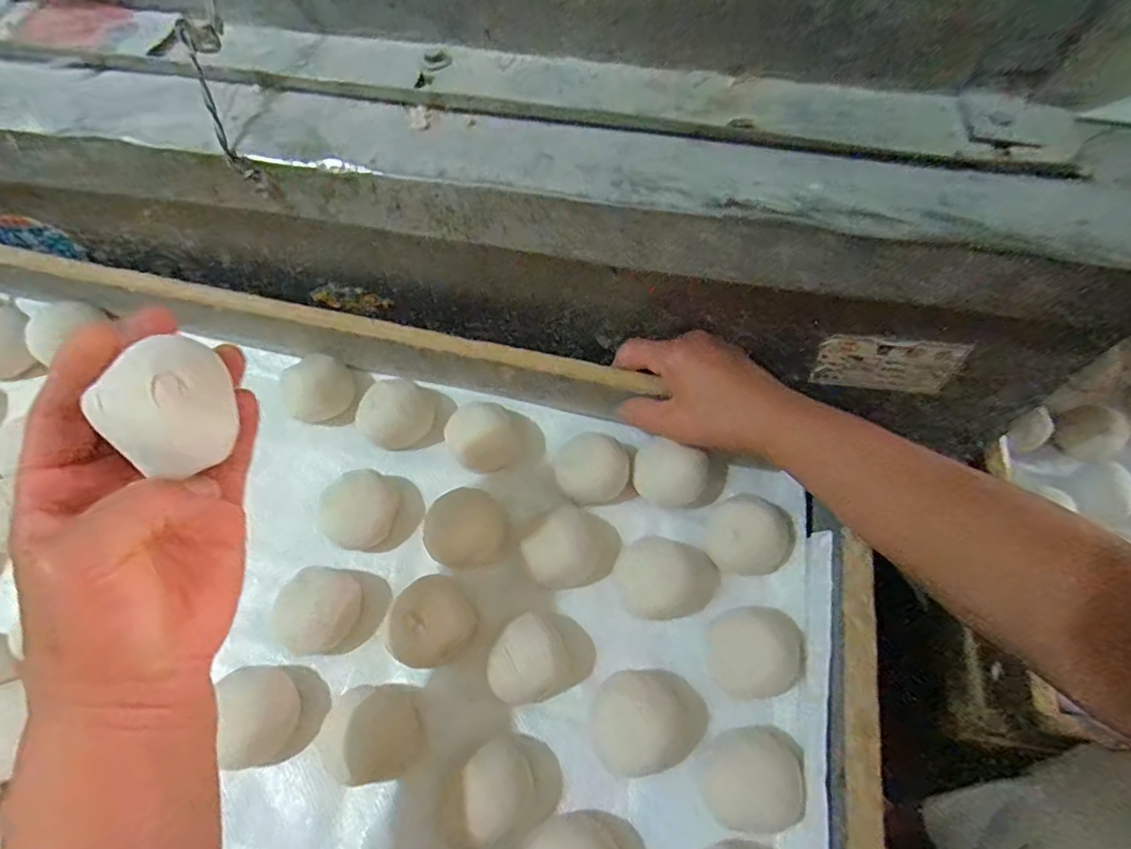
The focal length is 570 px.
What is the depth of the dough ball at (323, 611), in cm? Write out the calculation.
Edges: (272, 612), (361, 611)
Actual span ≈ 5.9 cm
Apparent span = sqrt((361 - 272)^2 + (612 - 611)^2) = 89 px
Depth = focal length * actual span / apparent span = 570 * 5.9 / 89 = 37.8 cm
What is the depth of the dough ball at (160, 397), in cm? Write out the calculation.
Edges: (80, 406), (238, 406)
Actual span ≈ 6.2 cm
Apparent span = 238 - 80 = 158 px
Depth = focal length * actual span / apparent span = 570 * 6.2 / 158 = 22.4 cm
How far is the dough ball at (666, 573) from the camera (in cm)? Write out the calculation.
Edges: (614, 578), (719, 578)
Actual span ≈ 7.0 cm
Apparent span = 719 - 614 = 105 px
Depth = focal length * actual span / apparent span = 570 * 7.0 / 105 = 38.0 cm
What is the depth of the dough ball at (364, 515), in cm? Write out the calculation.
Edges: (359, 469), (359, 551)
Actual span ≈ 5.8 cm
Apparent span = 551 - 469 = 82 px
Depth = focal length * actual span / apparent span = 570 * 5.8 / 82 = 40.3 cm
